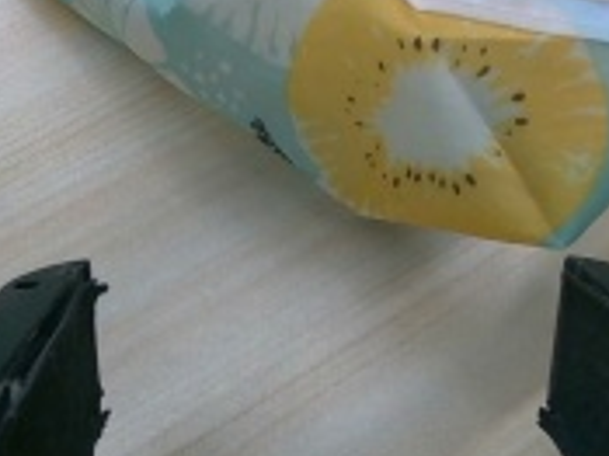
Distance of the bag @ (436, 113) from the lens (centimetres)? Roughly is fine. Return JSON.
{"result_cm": 11}
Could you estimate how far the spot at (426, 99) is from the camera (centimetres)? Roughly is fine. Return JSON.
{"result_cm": 11}
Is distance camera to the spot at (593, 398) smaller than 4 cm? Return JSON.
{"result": false}
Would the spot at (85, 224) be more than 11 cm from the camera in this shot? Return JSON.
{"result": true}
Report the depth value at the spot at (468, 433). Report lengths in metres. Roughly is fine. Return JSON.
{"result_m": 0.13}
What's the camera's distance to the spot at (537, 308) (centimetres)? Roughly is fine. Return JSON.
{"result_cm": 14}
